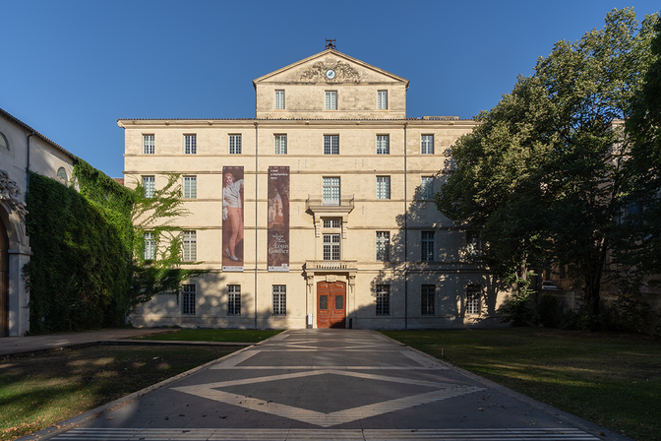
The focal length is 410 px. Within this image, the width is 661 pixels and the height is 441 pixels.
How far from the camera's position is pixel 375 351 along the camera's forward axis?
16.5 m

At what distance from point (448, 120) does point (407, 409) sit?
28271 mm

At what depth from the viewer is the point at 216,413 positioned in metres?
7.27

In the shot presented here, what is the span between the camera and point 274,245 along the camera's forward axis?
3162 centimetres

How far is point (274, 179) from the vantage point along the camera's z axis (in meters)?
32.0

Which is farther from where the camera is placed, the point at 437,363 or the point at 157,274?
the point at 157,274

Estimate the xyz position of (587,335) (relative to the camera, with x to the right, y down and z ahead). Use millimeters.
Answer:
(13784, 6141, 22219)

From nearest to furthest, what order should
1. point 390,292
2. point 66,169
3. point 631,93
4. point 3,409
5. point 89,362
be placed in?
point 3,409, point 89,362, point 631,93, point 66,169, point 390,292

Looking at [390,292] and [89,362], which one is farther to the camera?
[390,292]

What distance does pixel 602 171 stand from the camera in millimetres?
21000

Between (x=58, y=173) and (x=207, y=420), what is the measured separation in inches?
990

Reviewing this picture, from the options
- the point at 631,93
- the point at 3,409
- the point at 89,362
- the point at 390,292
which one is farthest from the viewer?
the point at 390,292

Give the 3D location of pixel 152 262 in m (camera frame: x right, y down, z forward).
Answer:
(-13.52, 3.18, 31.56)

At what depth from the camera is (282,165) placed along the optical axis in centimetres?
3234

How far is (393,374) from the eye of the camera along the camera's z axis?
1130 centimetres

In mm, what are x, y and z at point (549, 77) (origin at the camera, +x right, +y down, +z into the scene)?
(12339, -8069, 23375)

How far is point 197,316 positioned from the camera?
31484 mm

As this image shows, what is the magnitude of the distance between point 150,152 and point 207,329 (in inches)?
573

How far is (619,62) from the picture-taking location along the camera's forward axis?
21.9 m

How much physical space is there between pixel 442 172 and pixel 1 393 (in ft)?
95.9

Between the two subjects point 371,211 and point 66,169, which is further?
point 371,211

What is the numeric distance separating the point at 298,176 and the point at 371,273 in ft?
30.7

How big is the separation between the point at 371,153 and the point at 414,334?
46.3 ft
